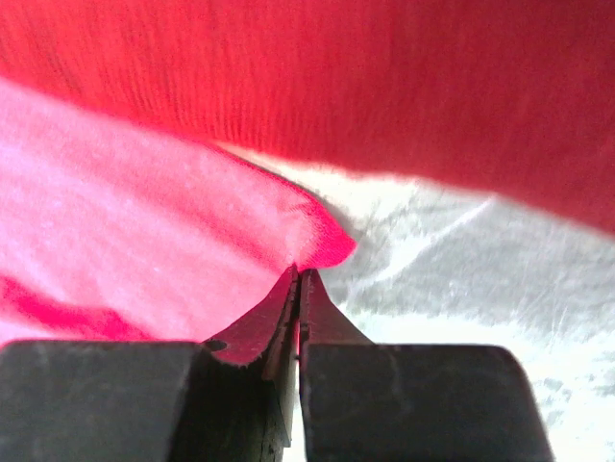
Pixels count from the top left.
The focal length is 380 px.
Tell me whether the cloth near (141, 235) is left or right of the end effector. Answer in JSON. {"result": "left"}
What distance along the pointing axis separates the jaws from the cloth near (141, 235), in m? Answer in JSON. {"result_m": 0.011}
